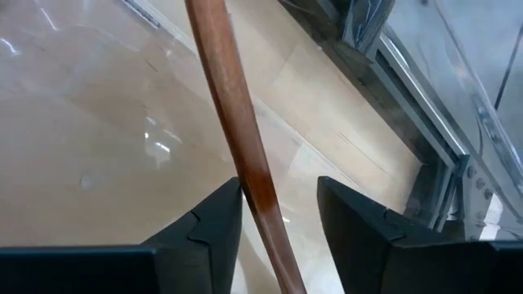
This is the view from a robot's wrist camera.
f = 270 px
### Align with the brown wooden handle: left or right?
left

